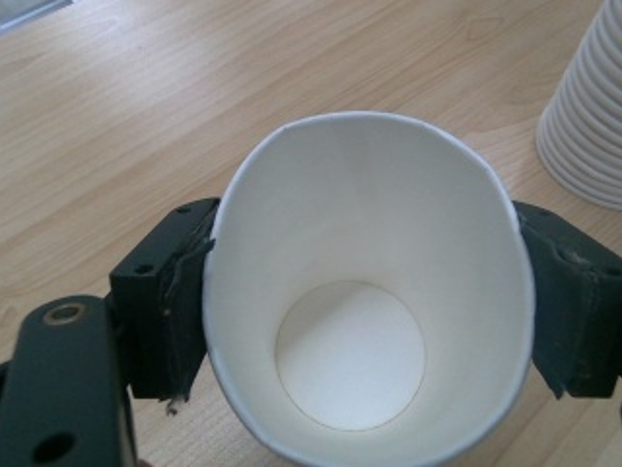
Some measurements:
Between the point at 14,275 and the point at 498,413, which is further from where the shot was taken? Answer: the point at 14,275
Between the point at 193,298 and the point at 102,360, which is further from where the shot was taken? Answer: the point at 193,298
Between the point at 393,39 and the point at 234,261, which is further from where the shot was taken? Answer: the point at 393,39
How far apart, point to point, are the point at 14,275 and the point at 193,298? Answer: 16.4 centimetres
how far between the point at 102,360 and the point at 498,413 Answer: 6.8 centimetres
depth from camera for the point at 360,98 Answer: 23.5 centimetres
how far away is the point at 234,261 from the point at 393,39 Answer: 21.2 centimetres
